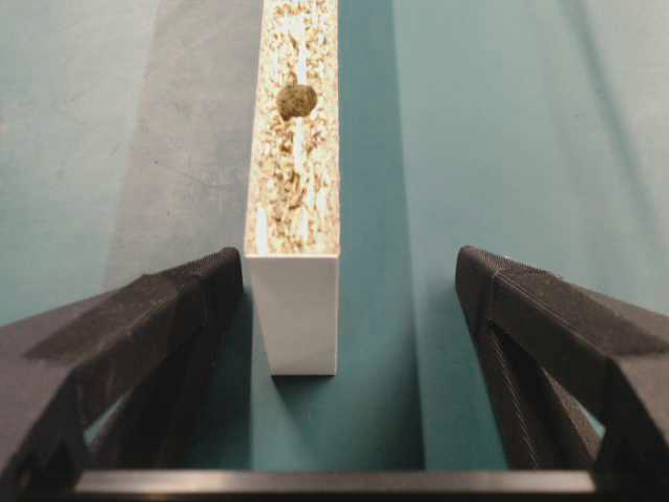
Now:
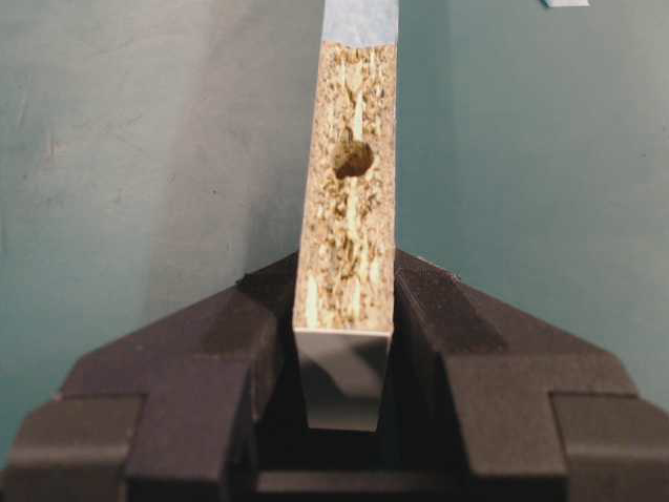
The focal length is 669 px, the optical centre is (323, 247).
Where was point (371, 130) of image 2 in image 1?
[314, 74]
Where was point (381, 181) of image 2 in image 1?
[325, 119]
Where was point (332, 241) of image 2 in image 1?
[280, 175]
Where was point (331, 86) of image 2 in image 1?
[275, 36]
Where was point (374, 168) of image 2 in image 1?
[318, 108]
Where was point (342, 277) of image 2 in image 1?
[290, 207]
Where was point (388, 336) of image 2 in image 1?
[335, 258]
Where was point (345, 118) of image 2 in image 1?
[289, 64]
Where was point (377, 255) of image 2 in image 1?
[323, 186]
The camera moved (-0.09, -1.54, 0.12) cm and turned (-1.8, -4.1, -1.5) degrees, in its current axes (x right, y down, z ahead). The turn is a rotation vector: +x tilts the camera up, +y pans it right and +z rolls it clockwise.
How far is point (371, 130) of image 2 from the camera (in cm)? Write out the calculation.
Same point in image 1: (314, 74)
Lens distortion: small
With the camera's turn undone = (314, 74) rotated by (1.8, 4.1, 1.5) degrees = (367, 51)
Parallax in y = 51 − 130 = -79 px
Pixels from centre = 51 − 247 = -196 px
Depth = (focal length × move down − pixels from centre × move ahead) / parallax = (669 × (-1.54) − (-196) × 0.12) / (-79) = (-1030.26 − (-23.52)) / (-79) = -1006.74 / (-79) = 12.7 cm
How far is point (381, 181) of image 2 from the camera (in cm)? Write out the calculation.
Same point in image 1: (325, 119)
Lens distortion: small
With the camera's turn undone = (325, 119) rotated by (1.8, 4.1, 1.5) degrees = (377, 97)
Parallax in y = 97 − 181 = -84 px
Pixels from centre = 97 − 247 = -150 px
Depth = (focal length × move down − pixels from centre × move ahead) / parallax = (669 × (-1.54) − (-150) × 0.12) / (-84) = (-1030.26 − (-18)) / (-84) = -1012.26 / (-84) = 12.1 cm
